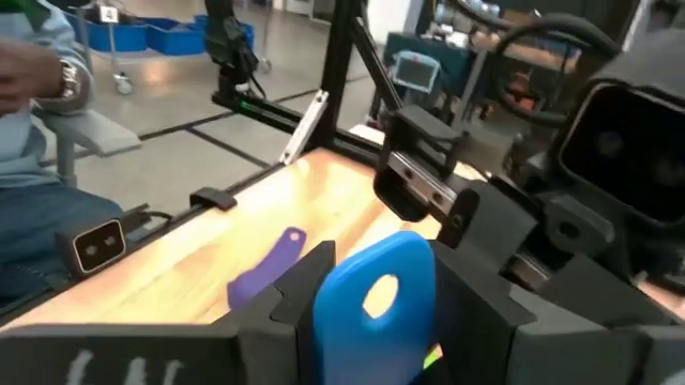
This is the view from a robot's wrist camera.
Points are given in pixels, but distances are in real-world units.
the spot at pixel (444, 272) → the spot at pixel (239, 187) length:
19 inches
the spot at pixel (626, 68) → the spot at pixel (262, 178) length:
20 inches
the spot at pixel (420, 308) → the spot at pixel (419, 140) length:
4 inches
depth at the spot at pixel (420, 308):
4 inches
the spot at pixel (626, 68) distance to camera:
4 inches
